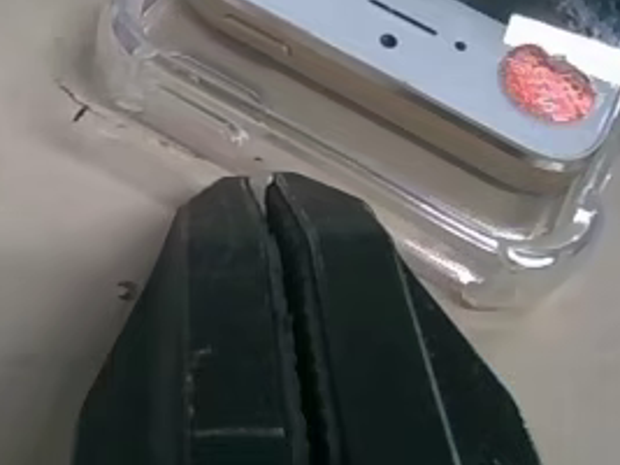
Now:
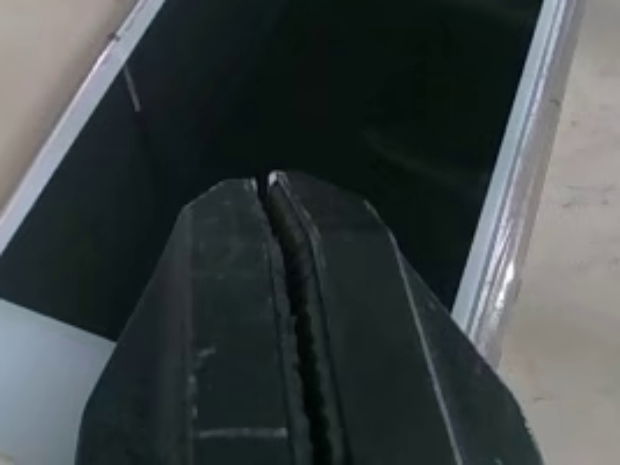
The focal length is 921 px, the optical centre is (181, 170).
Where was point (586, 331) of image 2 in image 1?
out of view
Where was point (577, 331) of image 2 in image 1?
out of view
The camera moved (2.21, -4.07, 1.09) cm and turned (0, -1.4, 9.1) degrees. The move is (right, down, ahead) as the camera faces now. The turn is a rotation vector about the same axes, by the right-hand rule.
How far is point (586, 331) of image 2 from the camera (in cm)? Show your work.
Match in image 1: out of view, so can't triangulate
Depth ≈ 11.0 cm
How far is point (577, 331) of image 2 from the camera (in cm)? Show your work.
Match in image 1: out of view, so can't triangulate
Depth ≈ 11.0 cm
